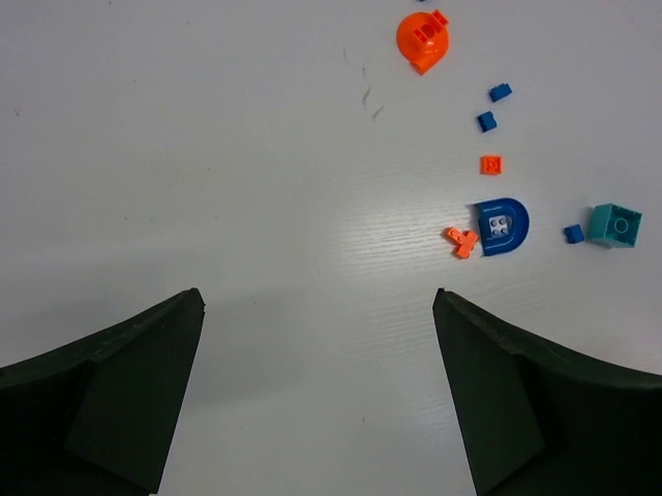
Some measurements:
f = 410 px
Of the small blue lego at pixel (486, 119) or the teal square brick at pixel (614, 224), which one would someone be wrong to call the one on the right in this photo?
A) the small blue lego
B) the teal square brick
A)
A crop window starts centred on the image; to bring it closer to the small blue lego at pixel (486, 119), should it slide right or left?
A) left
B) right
B)
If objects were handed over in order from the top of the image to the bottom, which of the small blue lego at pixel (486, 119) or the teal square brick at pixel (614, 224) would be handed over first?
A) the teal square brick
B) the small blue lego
B)
